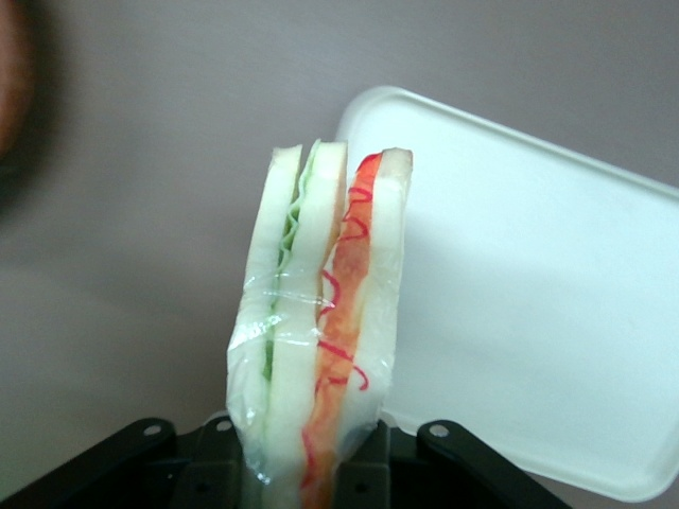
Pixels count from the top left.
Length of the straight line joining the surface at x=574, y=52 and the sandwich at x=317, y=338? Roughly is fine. 305mm
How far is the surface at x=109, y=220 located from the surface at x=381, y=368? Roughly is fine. 306mm
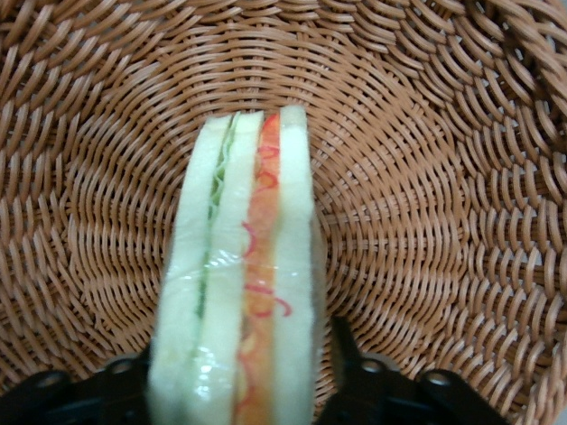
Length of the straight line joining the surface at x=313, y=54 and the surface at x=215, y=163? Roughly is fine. 79mm
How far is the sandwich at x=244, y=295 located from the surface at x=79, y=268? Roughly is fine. 138mm
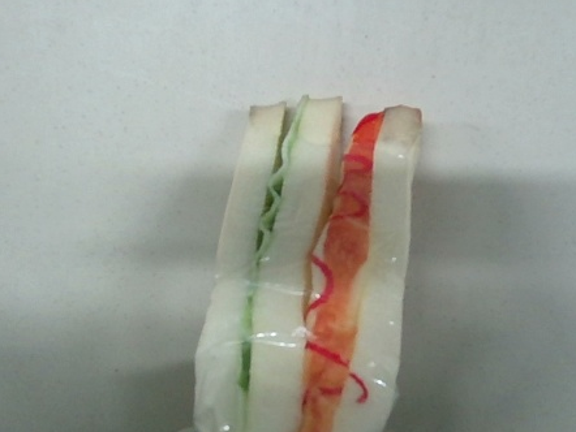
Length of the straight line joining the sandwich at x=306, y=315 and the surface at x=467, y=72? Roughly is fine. 104mm
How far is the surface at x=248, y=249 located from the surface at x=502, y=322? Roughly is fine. 112mm
